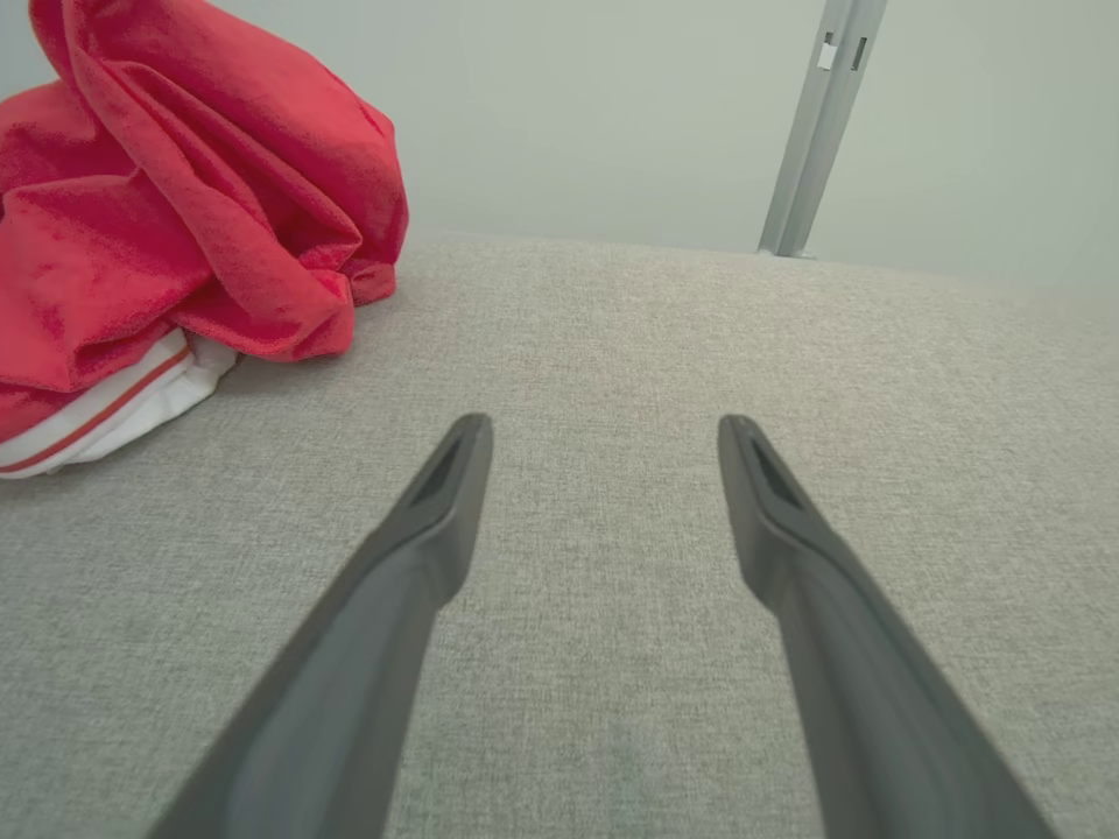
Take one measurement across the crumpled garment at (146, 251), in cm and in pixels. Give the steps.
Actual size ≈ 18.0 cm
Edge pixels: (8, 477), (278, 39)
Size in the image = √((278 − 8)² + (477 − 39)²) = 515 px
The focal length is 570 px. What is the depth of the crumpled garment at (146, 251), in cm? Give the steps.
Depth = focal length × actual size ÷ size in the image = 570 × 18.0 ÷ 515 = 19.9 cm
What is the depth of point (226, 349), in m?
0.237
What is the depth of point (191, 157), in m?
0.189
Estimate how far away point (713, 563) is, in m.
0.190
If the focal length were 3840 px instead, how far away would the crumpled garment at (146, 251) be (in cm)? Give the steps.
Depth = focal length × actual size ÷ size in the image = 3840 × 18.0 ÷ 515 = 134.2 cm
